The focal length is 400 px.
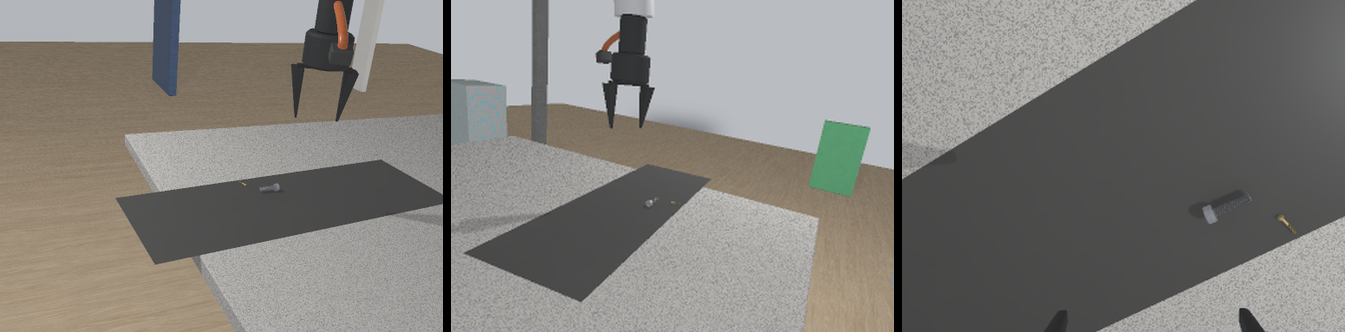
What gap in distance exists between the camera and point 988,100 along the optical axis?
12.51 inches

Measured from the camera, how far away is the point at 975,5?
29.1 cm

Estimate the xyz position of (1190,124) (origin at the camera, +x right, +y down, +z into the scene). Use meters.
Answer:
(0.054, -0.034, 0.313)

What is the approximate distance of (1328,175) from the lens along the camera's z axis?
0.322m

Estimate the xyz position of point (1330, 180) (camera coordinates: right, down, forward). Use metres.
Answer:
(0.175, 0.012, 0.324)

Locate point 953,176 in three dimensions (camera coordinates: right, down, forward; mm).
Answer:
(-143, 9, 346)

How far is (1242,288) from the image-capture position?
1.222 ft

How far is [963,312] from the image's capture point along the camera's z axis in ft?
1.320

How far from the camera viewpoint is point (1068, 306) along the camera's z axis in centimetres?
39.2

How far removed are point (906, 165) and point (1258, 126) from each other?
294mm

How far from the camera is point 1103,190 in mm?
342

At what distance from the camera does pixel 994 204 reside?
13.92 inches

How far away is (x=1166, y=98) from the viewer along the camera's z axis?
0.307 m
